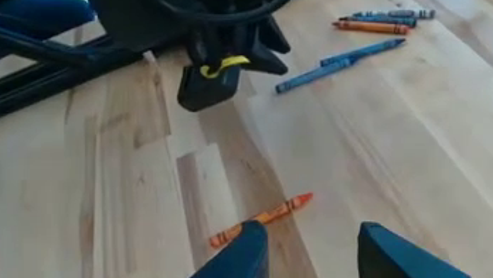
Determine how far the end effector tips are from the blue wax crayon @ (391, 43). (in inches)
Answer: 16 inches
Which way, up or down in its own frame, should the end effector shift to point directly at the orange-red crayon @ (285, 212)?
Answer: down
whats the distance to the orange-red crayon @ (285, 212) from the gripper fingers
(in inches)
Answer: 10 inches
